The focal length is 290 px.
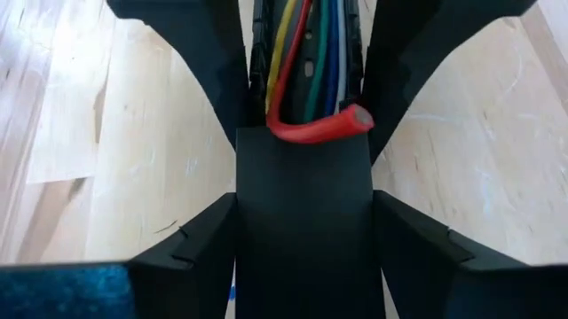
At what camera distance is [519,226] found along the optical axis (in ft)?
0.386

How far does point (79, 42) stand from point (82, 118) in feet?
0.190

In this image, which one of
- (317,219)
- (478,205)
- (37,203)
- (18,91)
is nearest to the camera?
(317,219)

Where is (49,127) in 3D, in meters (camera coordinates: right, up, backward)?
(-0.131, 0.018, -0.160)

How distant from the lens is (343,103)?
10.2cm

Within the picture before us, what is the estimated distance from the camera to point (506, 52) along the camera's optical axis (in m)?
0.147

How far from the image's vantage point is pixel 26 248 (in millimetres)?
135

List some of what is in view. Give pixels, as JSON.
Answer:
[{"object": "cables", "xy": [314, 82]}, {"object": "thicker red cable", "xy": [321, 124]}]

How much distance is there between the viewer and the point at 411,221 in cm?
7.8

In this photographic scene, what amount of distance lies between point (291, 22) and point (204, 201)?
0.087 m

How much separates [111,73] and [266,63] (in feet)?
0.368

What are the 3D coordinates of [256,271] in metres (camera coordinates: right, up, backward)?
(-0.008, -0.035, -0.089)

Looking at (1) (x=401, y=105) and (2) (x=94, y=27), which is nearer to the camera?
(1) (x=401, y=105)

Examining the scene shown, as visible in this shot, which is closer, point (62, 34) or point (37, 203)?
point (37, 203)

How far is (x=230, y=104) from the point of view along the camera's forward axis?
10.5 cm

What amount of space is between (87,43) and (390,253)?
0.208 m

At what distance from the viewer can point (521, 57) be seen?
145 mm

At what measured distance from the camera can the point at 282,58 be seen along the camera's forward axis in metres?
0.108
